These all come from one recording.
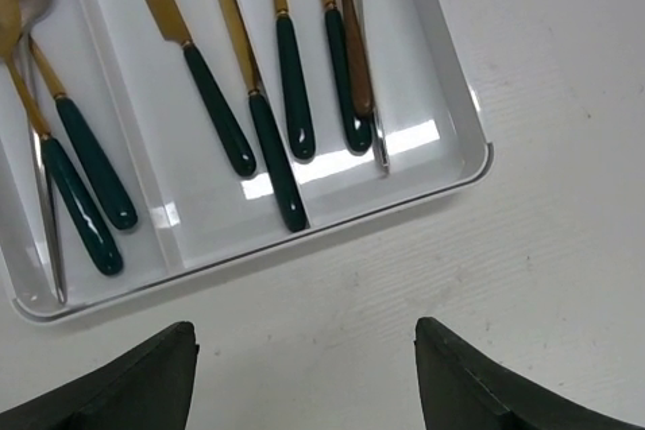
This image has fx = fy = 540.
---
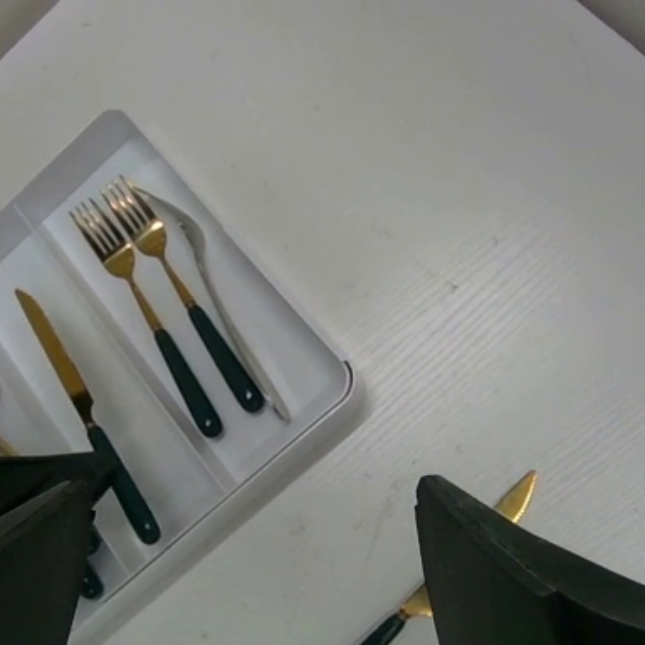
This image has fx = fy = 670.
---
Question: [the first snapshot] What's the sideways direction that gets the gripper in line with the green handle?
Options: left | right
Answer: left

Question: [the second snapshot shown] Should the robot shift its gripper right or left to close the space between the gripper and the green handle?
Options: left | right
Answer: left

